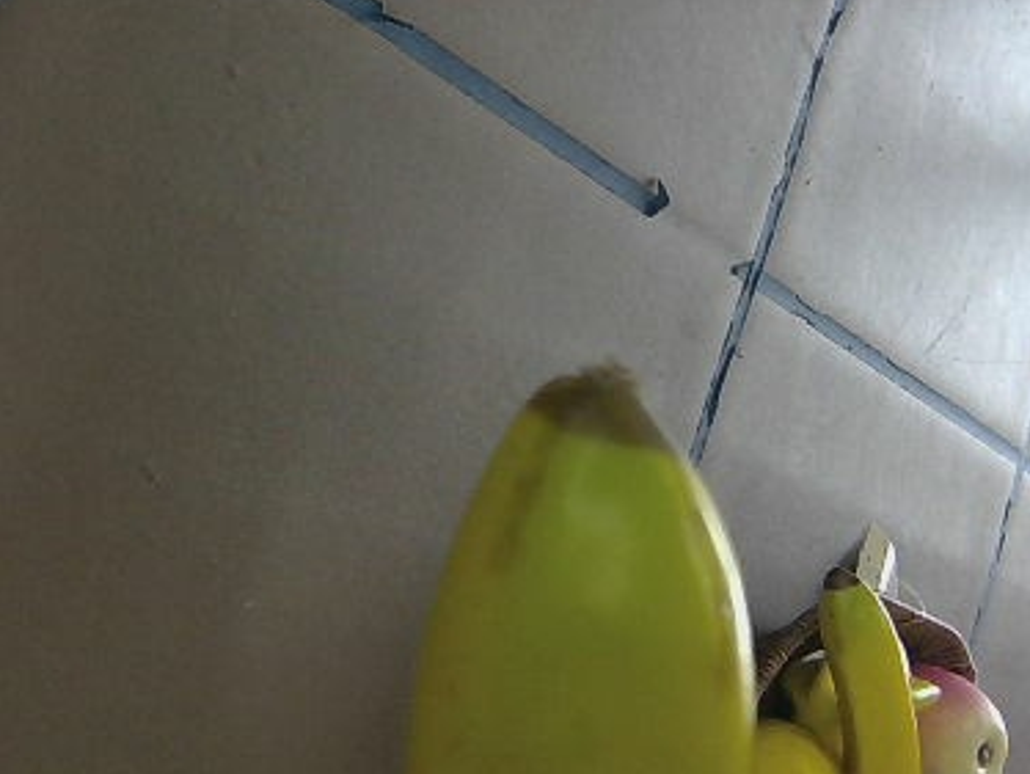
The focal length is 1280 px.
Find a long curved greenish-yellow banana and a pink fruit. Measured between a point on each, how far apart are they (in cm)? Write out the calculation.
Long curved greenish-yellow banana: at (868, 662), depth ≈ 58.2 cm
Pink fruit: at (962, 728), depth ≈ 67.6 cm
Difference across the image ≈ 10.6 cm
Depth difference = 67.6 − 58.2 = 9.4 cm
Distance = √(difference across the image² + depth difference²) = √(10.6² + 9.4²) = 14.2 cm
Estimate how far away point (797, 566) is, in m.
0.683
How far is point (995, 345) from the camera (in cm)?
83.0
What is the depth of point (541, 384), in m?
0.516
